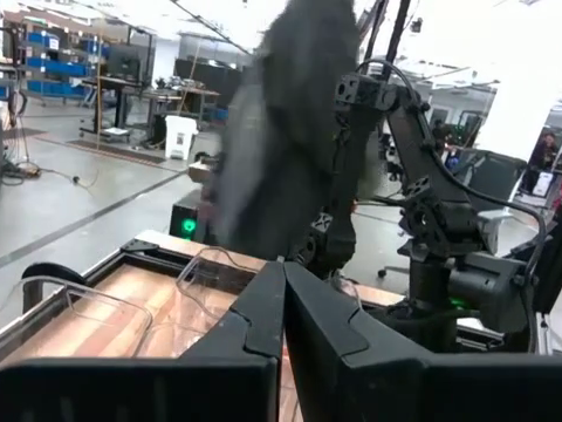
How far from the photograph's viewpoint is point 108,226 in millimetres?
2939

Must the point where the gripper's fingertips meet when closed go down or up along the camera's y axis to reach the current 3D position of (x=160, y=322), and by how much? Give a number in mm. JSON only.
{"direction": "down", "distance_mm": 154}

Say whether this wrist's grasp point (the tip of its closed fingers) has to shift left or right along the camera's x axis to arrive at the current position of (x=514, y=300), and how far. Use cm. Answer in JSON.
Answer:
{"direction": "right", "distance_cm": 24.9}

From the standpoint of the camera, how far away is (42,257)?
2310 mm

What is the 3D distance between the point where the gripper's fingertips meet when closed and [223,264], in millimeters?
646

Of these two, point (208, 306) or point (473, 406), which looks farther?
point (208, 306)

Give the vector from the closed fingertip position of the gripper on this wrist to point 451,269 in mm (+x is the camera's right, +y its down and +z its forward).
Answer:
(199, 49, 353)

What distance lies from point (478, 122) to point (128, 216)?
4.34m

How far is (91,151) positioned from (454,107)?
4.81 m

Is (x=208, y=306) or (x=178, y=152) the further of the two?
(x=178, y=152)

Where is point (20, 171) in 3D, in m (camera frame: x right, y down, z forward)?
(-2.596, -0.391, 3.548)

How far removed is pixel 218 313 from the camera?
635 mm

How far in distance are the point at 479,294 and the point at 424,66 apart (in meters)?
5.21

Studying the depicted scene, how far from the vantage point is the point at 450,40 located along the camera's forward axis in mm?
4873

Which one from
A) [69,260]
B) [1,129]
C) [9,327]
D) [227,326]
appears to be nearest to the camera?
[227,326]

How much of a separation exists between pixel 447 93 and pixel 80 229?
4596 millimetres

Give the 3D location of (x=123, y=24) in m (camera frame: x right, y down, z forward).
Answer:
(-2.182, -2.583, 5.062)

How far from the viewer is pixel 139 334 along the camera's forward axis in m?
0.53

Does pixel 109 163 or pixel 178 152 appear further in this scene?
pixel 178 152

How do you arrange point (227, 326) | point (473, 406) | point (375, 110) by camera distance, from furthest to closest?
point (375, 110), point (227, 326), point (473, 406)

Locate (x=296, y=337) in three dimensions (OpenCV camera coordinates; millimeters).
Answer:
(3, 29, 86)

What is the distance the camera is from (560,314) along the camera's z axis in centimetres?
304.2

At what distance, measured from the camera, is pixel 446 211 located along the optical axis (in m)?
0.47

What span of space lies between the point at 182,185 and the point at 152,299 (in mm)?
3926

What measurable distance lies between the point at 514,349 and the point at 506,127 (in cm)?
494.7

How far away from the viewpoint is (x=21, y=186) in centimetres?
334.1

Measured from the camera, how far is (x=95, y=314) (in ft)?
1.80
